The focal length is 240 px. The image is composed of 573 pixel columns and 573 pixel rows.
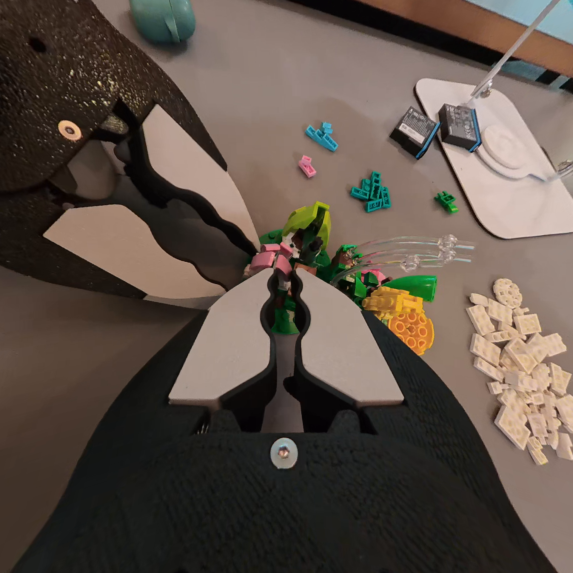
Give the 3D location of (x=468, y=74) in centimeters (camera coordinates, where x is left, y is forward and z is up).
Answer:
(-25.7, 33.9, 29.9)

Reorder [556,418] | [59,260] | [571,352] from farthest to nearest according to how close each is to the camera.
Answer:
[571,352] → [556,418] → [59,260]

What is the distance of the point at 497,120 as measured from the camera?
0.305m

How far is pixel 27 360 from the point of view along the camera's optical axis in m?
0.125

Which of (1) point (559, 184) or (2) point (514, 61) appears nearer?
(1) point (559, 184)

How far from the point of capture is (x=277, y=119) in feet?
0.735

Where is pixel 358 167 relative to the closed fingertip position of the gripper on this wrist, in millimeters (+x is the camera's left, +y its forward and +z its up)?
(-69, 85, 105)

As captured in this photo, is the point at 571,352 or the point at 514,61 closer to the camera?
the point at 571,352

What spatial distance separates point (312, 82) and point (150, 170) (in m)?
0.238

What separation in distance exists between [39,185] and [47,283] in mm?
81

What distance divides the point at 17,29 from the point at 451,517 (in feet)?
0.528

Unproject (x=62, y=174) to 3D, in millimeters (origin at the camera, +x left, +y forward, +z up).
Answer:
(79, 85, 40)

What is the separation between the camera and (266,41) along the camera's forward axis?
0.256 metres

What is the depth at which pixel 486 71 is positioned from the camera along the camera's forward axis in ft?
1.162

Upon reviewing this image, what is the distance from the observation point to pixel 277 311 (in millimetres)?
152

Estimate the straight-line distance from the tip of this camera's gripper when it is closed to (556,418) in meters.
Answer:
0.238

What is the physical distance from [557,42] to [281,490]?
0.626m

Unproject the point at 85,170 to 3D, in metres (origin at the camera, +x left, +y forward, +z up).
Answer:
(0.090, 0.108, 0.052)

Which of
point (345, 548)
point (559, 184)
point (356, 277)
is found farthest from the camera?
point (559, 184)

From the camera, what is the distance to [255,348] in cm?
7.9

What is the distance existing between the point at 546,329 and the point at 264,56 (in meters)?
0.381

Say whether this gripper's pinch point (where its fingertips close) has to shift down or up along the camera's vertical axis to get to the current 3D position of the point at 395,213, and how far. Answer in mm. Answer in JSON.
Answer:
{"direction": "up", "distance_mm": 59}

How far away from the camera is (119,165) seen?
17.0 cm

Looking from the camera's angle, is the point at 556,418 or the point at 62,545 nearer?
the point at 62,545

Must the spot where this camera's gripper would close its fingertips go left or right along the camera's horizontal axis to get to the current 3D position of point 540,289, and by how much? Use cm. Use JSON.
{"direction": "right", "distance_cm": 24.9}

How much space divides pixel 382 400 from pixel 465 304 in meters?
0.193

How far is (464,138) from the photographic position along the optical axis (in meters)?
0.261
